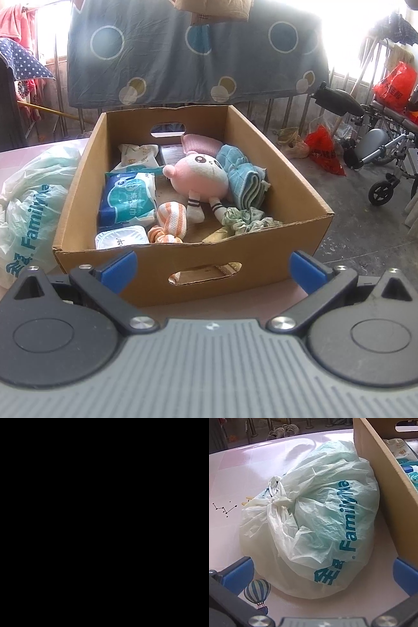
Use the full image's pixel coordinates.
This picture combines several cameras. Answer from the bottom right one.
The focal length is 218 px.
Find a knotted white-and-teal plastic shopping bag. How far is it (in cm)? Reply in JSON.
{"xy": [319, 519], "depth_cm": 28.8}
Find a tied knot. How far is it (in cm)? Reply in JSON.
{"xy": [277, 500], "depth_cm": 31.0}
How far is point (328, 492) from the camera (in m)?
0.31
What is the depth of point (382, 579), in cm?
29.5
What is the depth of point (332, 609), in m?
0.27
